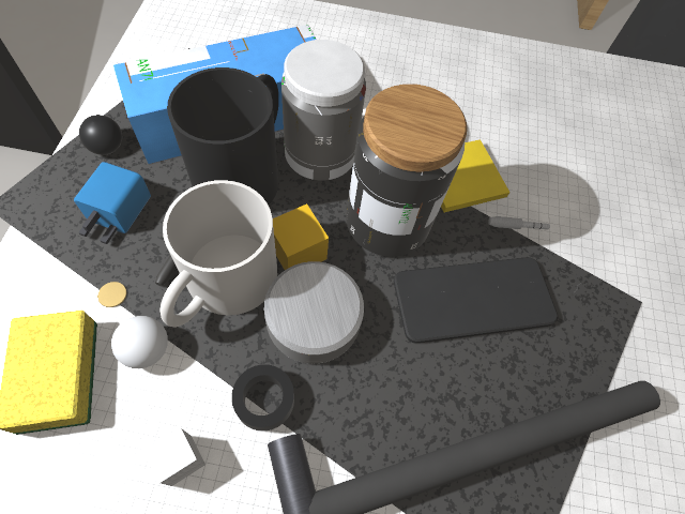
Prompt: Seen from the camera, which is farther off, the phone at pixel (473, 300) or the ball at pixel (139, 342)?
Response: phone

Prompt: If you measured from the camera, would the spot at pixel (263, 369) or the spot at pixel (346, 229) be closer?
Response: spot at pixel (263, 369)

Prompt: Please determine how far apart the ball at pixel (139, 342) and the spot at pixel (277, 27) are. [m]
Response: 0.441

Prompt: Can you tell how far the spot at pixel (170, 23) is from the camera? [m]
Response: 0.620

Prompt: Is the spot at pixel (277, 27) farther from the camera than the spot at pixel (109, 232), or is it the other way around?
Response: spot at pixel (277, 27)

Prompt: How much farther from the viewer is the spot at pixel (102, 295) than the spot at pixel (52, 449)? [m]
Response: 0.058

